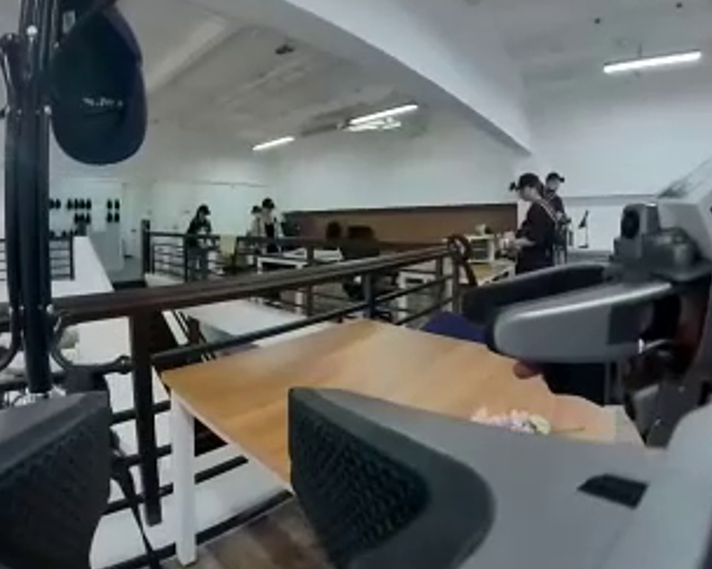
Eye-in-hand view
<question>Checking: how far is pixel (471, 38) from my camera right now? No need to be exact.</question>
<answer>3054 mm.</answer>
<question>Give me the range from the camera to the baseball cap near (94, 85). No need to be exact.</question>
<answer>That's 332 mm.</answer>
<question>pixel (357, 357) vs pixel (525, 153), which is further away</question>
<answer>It would be pixel (525, 153).</answer>
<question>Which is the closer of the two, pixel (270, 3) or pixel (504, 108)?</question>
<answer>Going with pixel (270, 3).</answer>
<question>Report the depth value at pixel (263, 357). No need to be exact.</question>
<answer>Roughly 1110 mm from the viewpoint.</answer>
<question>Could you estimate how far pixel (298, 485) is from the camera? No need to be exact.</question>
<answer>It's roughly 95 mm from the lens.</answer>
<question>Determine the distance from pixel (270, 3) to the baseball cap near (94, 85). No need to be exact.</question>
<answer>approx 1192 mm</answer>
